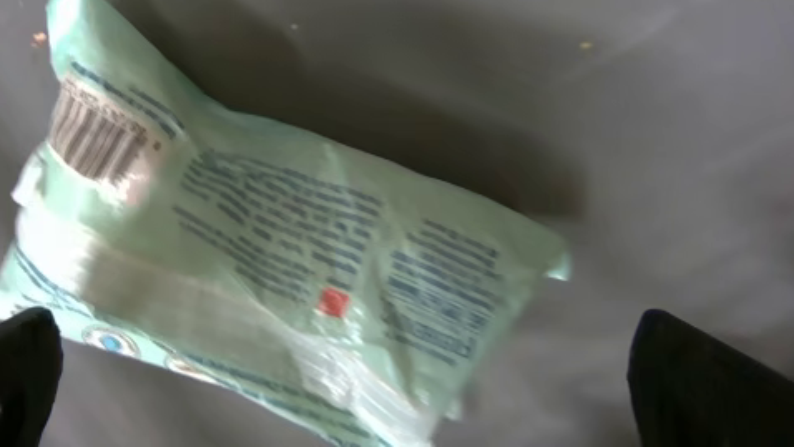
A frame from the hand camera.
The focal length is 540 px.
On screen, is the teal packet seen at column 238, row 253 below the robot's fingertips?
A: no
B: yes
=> A
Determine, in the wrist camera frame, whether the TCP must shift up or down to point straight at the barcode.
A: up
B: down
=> A
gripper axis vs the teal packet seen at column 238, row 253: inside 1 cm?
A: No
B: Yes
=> A
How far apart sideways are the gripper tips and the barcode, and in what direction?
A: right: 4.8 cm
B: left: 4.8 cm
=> B
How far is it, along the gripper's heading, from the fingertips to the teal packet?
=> 2.1 cm
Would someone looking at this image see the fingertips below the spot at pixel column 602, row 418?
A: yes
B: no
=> B
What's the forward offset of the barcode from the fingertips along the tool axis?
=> 2.9 cm
